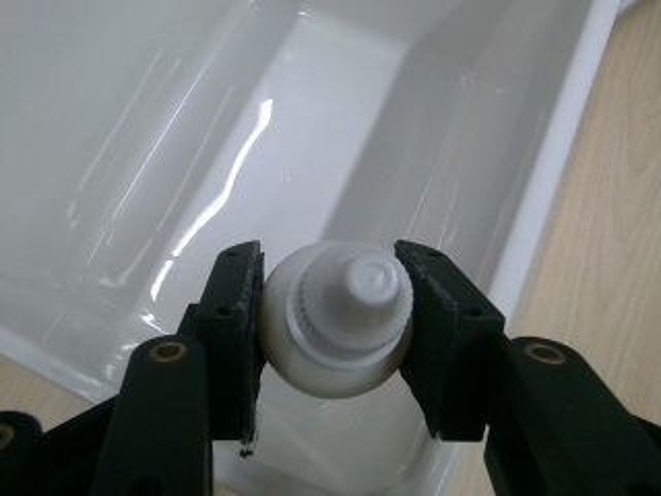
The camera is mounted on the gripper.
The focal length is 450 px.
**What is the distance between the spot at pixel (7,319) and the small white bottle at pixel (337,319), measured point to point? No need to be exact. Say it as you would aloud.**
Nine centimetres

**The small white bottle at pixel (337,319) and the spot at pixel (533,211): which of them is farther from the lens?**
The spot at pixel (533,211)

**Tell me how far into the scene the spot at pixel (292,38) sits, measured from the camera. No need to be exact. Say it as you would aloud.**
Twenty-eight centimetres

